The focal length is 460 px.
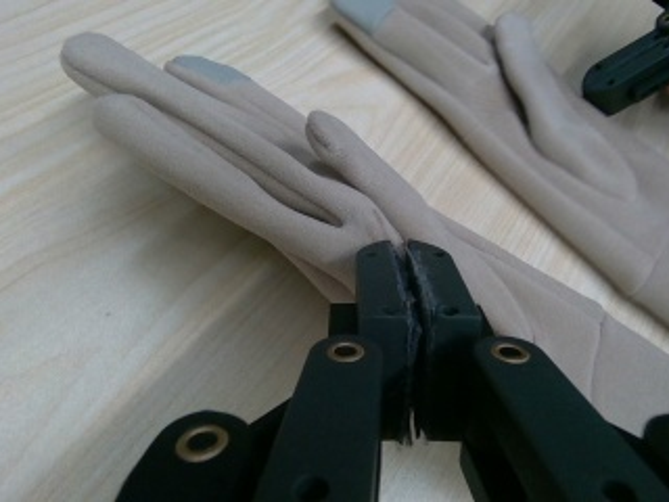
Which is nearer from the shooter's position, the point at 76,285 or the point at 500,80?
the point at 76,285

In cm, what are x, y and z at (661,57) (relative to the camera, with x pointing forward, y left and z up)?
(20.5, -15.5, 9.2)

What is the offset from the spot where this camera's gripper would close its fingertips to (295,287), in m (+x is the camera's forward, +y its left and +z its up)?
(0.040, 0.029, -0.005)

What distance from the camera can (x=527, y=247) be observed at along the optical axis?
187 millimetres

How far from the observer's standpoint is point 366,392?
0.206 ft

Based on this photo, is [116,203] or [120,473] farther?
[116,203]

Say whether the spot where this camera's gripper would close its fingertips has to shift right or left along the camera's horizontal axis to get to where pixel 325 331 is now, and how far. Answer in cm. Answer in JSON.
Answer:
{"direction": "left", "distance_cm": 1.9}

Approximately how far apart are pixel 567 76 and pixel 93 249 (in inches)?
10.27

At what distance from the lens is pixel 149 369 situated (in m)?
0.13

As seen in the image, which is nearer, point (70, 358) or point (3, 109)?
point (70, 358)

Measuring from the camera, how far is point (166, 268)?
0.14 metres

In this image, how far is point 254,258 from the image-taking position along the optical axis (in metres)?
0.15

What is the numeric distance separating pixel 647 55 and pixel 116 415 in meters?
0.27

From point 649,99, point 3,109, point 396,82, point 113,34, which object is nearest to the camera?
point 3,109

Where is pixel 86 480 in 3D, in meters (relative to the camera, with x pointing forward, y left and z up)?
(0.115, 0.061, -0.057)

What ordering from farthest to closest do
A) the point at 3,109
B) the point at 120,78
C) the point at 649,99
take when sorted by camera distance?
1. the point at 649,99
2. the point at 3,109
3. the point at 120,78

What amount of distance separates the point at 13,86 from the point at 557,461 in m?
0.19

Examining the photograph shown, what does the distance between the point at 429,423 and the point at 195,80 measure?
0.14 meters

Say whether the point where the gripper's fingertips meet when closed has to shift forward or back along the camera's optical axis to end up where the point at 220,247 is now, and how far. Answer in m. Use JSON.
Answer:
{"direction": "forward", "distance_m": 0.040}

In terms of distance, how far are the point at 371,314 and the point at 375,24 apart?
17.3cm

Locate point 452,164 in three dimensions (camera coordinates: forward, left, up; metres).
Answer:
(0.199, -0.053, 0.038)

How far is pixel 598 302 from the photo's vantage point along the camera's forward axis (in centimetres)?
17.7

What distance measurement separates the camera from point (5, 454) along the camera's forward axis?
114 millimetres

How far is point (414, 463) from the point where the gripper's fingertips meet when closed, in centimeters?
6.2

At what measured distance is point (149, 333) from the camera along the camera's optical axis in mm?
135

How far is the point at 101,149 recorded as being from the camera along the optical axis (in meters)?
0.16

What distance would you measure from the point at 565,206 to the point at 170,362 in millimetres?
167
